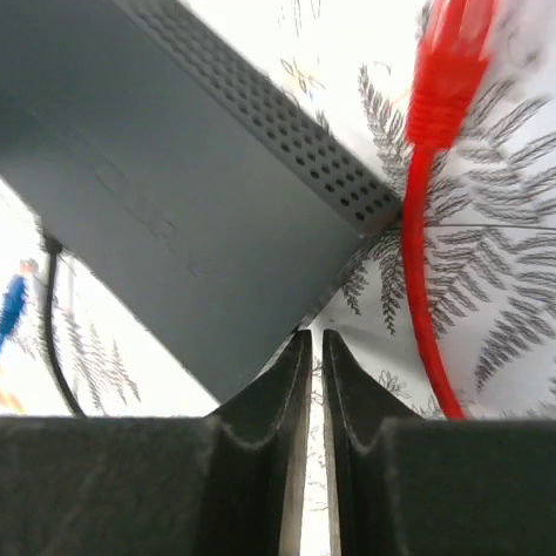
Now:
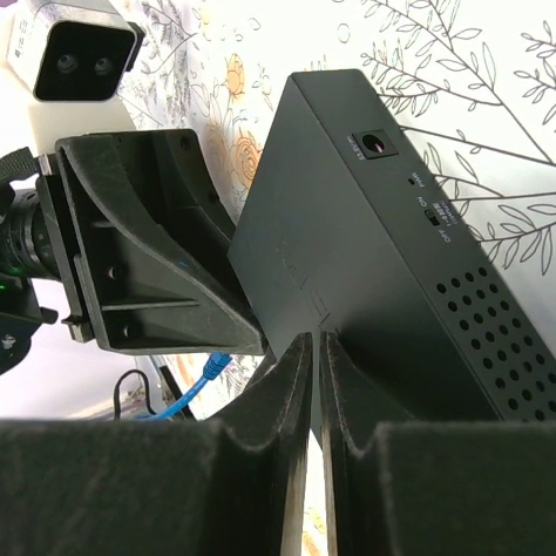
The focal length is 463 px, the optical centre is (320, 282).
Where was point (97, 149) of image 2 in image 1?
out of view
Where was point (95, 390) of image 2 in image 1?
out of view
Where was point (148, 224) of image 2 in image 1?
out of view
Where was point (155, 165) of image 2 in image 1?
out of view
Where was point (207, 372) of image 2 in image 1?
[2, 331]
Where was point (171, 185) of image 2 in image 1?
out of view
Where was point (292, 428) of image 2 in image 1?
on the gripper
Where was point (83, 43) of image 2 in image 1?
out of view
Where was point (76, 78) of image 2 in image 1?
out of view
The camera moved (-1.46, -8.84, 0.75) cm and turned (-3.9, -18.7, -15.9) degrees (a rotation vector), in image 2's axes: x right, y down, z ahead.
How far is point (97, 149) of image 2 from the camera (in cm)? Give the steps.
In image 1: out of view, so can't triangulate
Depth ≈ 20.1 cm
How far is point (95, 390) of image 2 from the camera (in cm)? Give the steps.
In image 1: out of view, so can't triangulate
Depth ≈ 82.5 cm
